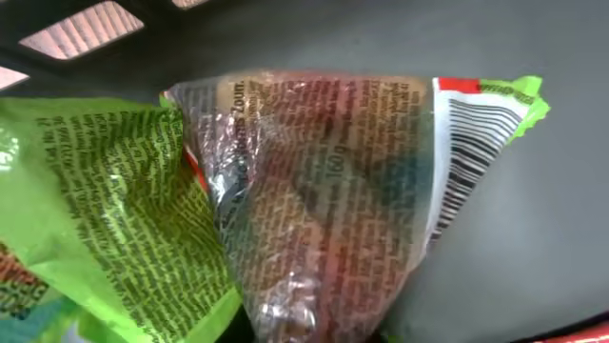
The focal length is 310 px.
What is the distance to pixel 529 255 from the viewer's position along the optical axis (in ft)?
0.327

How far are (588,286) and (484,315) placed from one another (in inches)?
1.30

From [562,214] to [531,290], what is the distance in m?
0.027

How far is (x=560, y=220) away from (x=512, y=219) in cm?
1.4

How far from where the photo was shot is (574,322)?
3.95 inches

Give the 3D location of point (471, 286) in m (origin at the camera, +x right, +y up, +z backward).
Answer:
(0.056, -0.038, -0.103)

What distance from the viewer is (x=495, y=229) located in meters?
0.100

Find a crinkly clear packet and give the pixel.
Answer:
(314, 191)

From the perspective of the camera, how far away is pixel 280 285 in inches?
2.65

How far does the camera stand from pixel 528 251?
0.099 metres

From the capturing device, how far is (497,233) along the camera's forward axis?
10.0 centimetres

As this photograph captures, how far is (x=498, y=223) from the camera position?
0.100 metres

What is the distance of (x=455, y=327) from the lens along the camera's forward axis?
105 millimetres

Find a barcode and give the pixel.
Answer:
(466,143)

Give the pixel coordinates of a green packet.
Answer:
(106, 210)

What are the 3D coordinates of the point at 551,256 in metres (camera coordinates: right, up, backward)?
(0.080, -0.027, -0.099)
